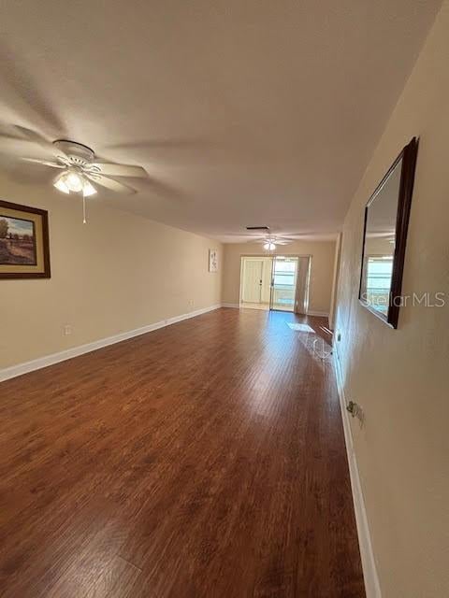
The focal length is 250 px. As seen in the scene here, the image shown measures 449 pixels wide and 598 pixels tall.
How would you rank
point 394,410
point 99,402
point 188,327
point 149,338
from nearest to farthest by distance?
point 394,410, point 99,402, point 149,338, point 188,327

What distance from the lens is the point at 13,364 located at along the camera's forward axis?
2879 millimetres

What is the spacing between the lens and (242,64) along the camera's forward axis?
1116 mm

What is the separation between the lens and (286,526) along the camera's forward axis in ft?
4.28

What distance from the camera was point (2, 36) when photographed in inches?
39.8

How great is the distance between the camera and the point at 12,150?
2.03 meters

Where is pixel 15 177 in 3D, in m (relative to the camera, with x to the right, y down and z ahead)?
(-2.23, -1.30, 2.64)

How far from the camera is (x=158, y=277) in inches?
206

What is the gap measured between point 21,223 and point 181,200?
1.87 metres

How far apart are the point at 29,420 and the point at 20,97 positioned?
2334 millimetres

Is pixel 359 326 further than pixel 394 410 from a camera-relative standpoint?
Yes

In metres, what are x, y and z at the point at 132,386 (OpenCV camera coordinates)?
(-1.03, 0.98, 2.78)

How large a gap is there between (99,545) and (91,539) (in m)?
0.06

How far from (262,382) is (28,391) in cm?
253

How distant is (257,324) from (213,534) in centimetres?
485

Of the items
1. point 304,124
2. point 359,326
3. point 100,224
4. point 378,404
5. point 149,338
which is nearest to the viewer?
point 378,404

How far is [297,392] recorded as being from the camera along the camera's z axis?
2740 mm

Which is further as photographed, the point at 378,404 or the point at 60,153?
the point at 60,153

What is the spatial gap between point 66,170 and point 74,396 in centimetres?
212

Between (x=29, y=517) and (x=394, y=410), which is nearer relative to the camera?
(x=394, y=410)

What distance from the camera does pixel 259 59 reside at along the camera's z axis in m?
1.08

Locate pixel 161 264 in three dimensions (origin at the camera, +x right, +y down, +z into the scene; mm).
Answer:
(-1346, -728, 5285)

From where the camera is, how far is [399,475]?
866 mm
